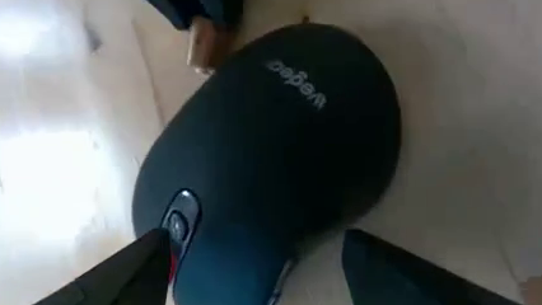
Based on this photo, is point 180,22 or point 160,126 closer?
point 180,22

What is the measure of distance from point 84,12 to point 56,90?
1.58 inches

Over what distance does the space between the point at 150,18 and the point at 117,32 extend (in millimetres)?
20

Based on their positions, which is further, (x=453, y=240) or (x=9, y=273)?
(x=9, y=273)

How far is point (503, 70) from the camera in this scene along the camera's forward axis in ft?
0.357

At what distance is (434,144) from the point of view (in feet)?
0.379

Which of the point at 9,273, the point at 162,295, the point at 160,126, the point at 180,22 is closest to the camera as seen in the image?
the point at 162,295

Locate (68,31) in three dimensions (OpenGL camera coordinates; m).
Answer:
(-0.095, 0.057, -0.187)

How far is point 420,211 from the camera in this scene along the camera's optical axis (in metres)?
0.117

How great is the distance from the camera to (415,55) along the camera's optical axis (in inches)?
4.65

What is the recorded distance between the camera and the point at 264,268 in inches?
4.05

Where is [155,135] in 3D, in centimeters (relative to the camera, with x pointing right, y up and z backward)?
(-4.6, 0.7, -16.1)

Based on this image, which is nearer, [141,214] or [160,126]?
[141,214]

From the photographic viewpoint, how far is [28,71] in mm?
202

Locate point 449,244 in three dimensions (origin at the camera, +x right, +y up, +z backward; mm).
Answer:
(47, -25, -113)

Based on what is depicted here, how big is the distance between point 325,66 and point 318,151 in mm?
23

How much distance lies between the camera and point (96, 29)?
177 millimetres

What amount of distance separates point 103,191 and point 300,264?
0.096 meters

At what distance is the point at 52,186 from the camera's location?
0.194 m

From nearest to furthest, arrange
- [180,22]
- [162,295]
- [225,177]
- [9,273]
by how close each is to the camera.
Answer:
[162,295] < [225,177] < [180,22] < [9,273]

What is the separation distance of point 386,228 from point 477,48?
0.172ft

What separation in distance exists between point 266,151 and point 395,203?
0.141ft

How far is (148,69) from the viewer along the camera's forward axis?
0.535 ft
